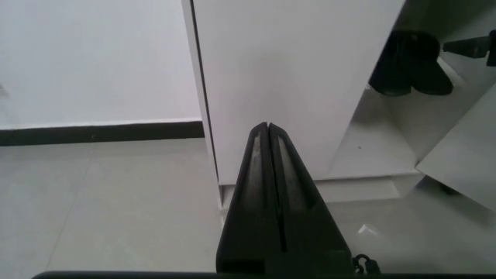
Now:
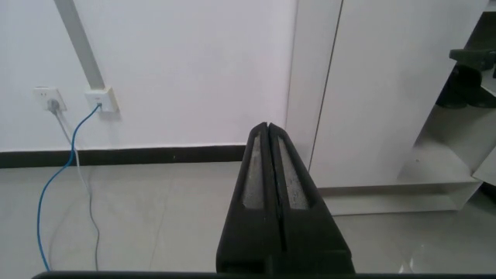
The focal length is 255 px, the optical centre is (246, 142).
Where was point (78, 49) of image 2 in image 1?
out of view
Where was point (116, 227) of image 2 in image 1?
[16, 220]
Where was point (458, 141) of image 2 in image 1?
[410, 125]
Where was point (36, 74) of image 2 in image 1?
out of view
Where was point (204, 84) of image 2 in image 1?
[98, 52]
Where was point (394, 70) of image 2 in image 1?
[293, 51]
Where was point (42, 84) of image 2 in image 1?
out of view
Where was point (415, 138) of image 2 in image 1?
[342, 134]
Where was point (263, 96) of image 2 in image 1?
[178, 67]
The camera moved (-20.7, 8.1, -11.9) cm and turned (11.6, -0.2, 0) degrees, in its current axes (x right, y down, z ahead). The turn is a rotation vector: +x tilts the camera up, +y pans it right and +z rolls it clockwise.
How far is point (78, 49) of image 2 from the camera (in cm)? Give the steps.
Same point in image 1: out of view, so can't triangulate
Depth ≈ 62.0 cm
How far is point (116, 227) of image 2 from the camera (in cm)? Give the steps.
Same point in image 1: (16, 220)
Lens distortion: small
With the camera's turn undone = (16, 220) rotated by (-11.6, 0.2, 0) degrees = (-3, 281)
Shift in x = -3 - 116 = -119 px
Pixels from centre = -3 - 246 = -249 px
Depth = (focal length * move right - pixels from centre * move ahead) / shift = (255 * (-20.7) - (-249) * (-11.9)) / (-119) = (-5278.5 - 2963.1) / (-119) = -8241.6 / (-119) = 69.3 cm
